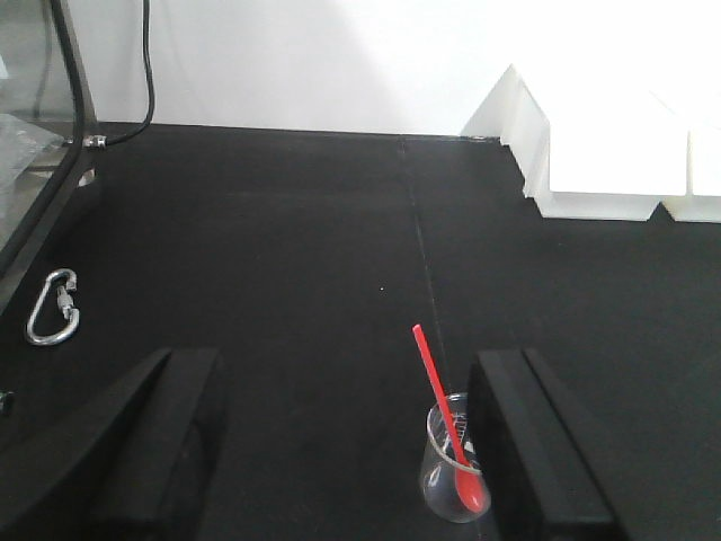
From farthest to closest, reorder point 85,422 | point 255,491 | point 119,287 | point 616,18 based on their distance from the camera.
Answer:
point 616,18
point 119,287
point 255,491
point 85,422

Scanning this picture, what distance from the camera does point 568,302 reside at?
561 mm

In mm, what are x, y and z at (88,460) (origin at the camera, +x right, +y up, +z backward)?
(-35, -29, -76)

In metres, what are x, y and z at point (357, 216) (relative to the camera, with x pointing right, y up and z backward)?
(0.011, 0.034, -0.660)

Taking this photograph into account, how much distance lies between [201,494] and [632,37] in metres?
0.83

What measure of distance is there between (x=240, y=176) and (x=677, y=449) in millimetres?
545

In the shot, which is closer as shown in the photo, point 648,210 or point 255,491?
point 255,491

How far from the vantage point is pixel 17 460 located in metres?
0.07

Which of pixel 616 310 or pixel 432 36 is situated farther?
pixel 432 36

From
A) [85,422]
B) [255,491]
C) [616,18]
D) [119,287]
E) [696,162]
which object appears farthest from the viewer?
[616,18]

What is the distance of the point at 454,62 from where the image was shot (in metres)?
0.77

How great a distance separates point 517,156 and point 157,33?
0.51 meters

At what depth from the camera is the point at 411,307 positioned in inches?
21.50

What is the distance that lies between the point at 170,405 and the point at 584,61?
32.05 inches

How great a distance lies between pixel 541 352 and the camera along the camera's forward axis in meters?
0.51

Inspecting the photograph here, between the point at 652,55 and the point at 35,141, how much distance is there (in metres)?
0.78

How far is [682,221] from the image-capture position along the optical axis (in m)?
0.68

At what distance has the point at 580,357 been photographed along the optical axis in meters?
0.51

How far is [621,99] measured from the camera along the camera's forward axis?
74.0 cm

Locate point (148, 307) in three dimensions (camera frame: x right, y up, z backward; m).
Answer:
(-0.190, -0.059, -0.530)

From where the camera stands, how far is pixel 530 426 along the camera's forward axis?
8.9 cm

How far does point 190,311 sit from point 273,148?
323mm

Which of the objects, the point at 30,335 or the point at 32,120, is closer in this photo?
the point at 30,335
